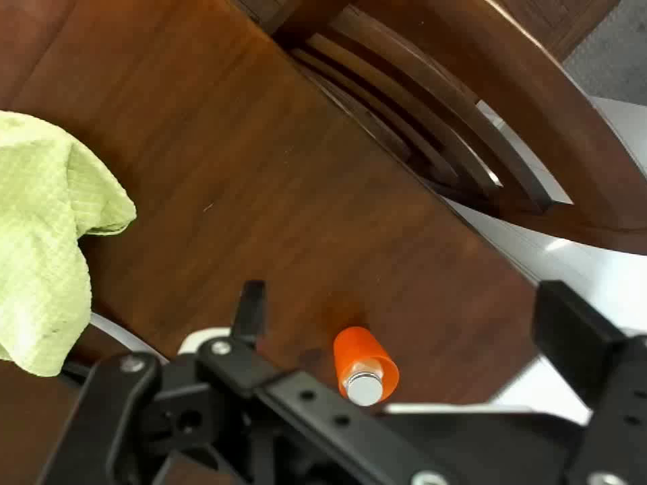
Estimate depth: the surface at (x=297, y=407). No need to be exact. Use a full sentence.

Measured from the camera, the surface at (x=297, y=407) is 9 cm away.

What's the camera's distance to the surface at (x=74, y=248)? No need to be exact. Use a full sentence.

Looking through the camera, the surface at (x=74, y=248) is about 50 cm away.

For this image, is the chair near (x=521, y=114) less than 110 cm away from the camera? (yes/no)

yes

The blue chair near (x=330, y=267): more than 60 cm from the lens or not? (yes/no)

This photo doesn't show any blue chair.

